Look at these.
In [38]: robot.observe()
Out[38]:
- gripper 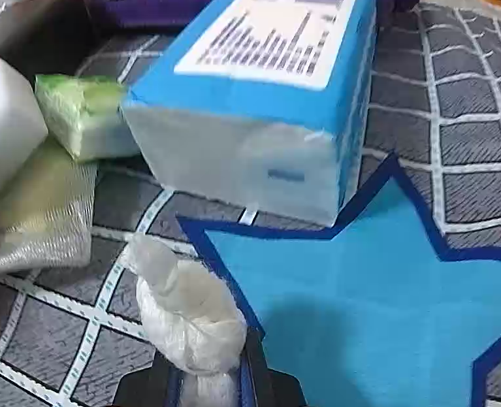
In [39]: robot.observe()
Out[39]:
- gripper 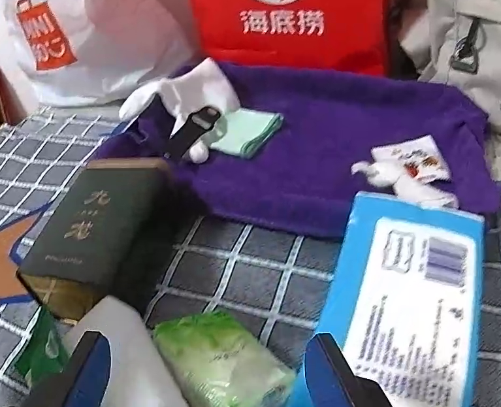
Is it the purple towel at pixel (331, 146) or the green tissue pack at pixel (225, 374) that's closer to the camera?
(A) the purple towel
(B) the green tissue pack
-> B
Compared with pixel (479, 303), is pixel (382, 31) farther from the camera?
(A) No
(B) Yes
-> B
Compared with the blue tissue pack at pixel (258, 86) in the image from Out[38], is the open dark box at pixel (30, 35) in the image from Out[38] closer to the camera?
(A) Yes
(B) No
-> B
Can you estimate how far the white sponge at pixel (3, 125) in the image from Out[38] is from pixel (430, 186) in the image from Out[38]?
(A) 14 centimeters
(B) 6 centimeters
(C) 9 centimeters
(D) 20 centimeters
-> D
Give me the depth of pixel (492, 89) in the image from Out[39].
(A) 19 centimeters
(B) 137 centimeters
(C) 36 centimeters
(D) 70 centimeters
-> C
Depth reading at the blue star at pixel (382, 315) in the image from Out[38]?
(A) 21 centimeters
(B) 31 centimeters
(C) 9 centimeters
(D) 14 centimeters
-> D
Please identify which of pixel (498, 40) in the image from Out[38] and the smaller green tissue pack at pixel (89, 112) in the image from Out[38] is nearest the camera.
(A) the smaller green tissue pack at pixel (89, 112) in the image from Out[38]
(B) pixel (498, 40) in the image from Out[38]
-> A
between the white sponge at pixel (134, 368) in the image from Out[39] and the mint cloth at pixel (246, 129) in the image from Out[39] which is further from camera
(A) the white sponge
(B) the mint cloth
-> B
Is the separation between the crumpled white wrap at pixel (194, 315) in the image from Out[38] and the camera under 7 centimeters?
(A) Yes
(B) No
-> B
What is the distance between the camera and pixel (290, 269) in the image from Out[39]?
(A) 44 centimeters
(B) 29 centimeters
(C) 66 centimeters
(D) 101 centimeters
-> B
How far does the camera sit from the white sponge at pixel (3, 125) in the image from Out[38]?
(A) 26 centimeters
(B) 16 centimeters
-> B
